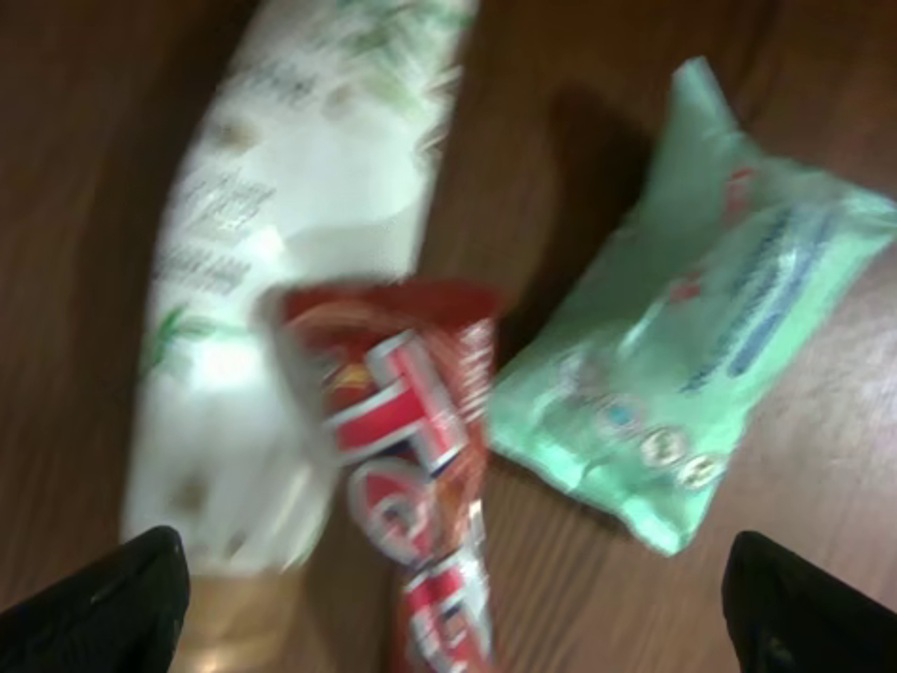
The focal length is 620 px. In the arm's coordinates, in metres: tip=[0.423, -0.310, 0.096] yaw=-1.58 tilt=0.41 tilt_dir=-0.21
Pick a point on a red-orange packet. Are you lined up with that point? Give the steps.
Red-orange packet: at (396, 337)
Spot straight below the gripper: (433, 473)
Gap right in the picture ≈ -0.008 m
Gap up in the picture ≈ 0.033 m
Picture right, in the arm's axes = (cos(yaw), sin(yaw)) = (cos(-1.58), sin(-1.58)) = (-0.009, -1.000)
Picture up, in the arm's axes = (-sin(yaw), cos(yaw)) = (1.000, -0.009)
Move = gap right * picture right + gap up * picture up = -0.008 * (-0.009, -1.000) + 0.033 * (1.000, -0.009) = (0.033, 0.008) m
New position = tip + move = (0.423, -0.310) + (0.033, 0.008) = (0.456, -0.302) m
Distance to move = sqrt(0.033^2 + 0.008^2) = 0.034 m
Lined up (within 0.02 m)? 0.034 >= 0.02, so no
